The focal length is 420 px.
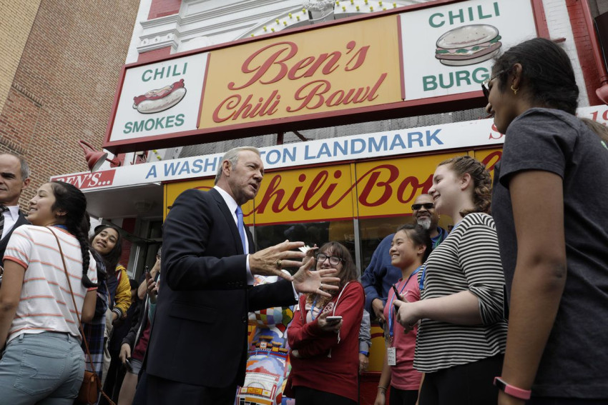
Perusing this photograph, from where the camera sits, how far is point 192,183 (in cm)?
650

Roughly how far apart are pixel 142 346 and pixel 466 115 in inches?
251

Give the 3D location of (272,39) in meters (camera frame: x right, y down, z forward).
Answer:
(-0.57, -2.97, 7.64)

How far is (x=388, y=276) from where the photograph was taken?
13.5 ft

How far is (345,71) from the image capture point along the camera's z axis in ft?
22.2

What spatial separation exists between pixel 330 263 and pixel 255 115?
13.6ft

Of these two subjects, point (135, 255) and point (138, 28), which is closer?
point (135, 255)

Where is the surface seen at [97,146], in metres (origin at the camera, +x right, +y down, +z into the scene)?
(-7.65, -2.07, 15.57)

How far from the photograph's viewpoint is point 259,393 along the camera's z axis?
3238 mm

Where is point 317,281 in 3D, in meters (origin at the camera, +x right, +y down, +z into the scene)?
(0.07, 0.40, 2.12)

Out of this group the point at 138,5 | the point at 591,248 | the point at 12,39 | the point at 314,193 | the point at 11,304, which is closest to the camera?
the point at 591,248

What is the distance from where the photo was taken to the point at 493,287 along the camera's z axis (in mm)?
1658

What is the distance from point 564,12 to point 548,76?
7476mm

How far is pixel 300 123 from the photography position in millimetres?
6754

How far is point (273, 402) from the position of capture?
3193 mm

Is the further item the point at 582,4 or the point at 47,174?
the point at 47,174

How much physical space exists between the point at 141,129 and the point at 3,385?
20.3 ft

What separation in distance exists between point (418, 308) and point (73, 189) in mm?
2311

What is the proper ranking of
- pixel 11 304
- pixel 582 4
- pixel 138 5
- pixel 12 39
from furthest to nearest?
pixel 138 5 → pixel 12 39 → pixel 582 4 → pixel 11 304

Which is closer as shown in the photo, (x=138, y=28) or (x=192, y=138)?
(x=192, y=138)

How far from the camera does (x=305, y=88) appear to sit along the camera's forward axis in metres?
6.89

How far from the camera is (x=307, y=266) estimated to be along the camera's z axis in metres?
2.04

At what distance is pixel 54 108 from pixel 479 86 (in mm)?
13639
